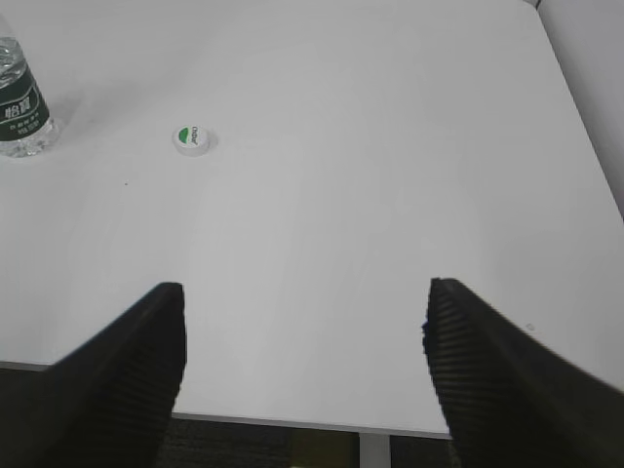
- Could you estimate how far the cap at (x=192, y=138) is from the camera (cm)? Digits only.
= 46.2
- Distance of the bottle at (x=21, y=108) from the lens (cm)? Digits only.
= 40.2
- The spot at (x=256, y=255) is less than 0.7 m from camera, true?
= Yes.
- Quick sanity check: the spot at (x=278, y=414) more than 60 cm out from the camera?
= No.
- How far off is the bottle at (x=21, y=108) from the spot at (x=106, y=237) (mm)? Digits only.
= 128
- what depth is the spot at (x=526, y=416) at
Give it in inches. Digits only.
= 2.9
